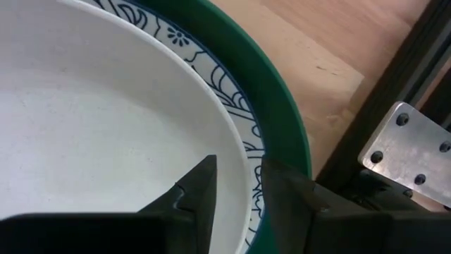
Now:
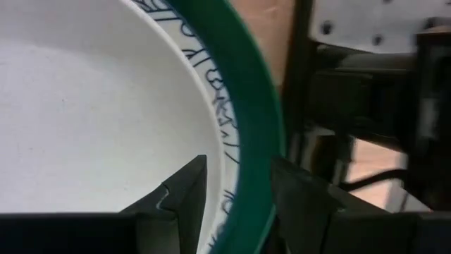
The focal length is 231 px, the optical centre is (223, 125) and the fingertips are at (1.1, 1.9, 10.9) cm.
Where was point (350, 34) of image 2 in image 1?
[395, 168]
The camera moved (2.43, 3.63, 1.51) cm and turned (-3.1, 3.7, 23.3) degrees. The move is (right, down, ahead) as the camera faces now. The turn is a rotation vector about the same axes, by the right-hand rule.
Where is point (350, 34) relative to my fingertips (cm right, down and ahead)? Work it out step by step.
Match in image 1: (395, 168)
Lens distortion: small
With the camera's turn undone = (395, 168) rotated by (3.1, -3.7, -23.3) degrees = (373, 89)
Disparity in y = 89 - 34 = 55 px
Pixels from centre = 89 - 125 = -36 px
Depth = (focal length * move down - pixels from centre * move ahead) / disparity = (231 * 3.63 - (-36) * 1.51) / 55 = (838.53 - (-54.36)) / 55 = 892.89 / 55 = 16.2 cm
Right of the camera = (x - centre x) * depth / focal length = (350 - 223) * 16.2 / 231 = 8.9 cm
Down from the camera = (y - centre y) * depth / focal length = (34 - 125) * 16.2 / 231 = -6.4 cm
Offset = (right, down, depth) - fingertips = (8.9, -6.4, 16.2) - (1.1, 1.9, 10.9) = (7.8, -8.3, 5.3) cm
Between the fingers? no
